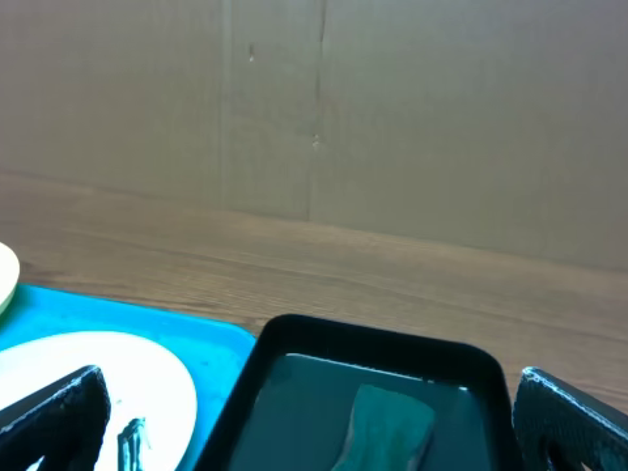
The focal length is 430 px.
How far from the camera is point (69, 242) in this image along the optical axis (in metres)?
0.54

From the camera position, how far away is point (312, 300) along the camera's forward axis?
46.0 centimetres

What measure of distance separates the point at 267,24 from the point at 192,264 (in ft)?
1.10

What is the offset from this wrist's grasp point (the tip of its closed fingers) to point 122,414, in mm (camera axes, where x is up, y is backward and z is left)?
(-94, -207, 136)

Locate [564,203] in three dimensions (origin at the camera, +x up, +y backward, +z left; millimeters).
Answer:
(42, -560, -330)

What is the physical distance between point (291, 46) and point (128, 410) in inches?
18.73

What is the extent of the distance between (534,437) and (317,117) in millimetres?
551

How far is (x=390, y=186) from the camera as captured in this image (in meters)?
0.61

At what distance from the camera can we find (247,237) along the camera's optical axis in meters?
0.59

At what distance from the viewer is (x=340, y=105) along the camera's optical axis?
22.91 inches

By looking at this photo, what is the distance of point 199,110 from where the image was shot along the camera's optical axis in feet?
2.08

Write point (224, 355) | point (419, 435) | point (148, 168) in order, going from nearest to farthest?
point (419, 435) → point (224, 355) → point (148, 168)

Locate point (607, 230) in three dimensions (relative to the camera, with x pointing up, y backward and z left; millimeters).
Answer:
(6, -560, -387)

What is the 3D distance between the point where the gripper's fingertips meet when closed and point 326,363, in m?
0.28

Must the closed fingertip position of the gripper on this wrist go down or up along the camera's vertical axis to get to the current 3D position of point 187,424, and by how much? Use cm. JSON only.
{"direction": "down", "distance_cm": 9.5}

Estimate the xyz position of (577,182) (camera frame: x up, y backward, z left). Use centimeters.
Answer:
(6.8, -54.7, -34.0)

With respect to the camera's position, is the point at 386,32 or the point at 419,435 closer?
the point at 419,435

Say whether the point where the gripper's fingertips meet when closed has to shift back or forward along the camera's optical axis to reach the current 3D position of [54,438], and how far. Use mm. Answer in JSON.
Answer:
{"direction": "back", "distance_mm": 19}

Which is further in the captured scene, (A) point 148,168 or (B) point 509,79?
(A) point 148,168

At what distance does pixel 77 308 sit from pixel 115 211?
0.26 metres

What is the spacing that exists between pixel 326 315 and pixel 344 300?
39 mm

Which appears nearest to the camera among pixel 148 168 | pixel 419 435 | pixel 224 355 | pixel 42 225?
pixel 419 435

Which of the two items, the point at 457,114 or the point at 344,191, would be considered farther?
the point at 344,191

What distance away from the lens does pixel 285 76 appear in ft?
1.92

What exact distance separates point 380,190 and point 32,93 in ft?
1.95

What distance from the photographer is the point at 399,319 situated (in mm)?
438

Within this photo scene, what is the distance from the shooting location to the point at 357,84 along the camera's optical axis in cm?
56.7
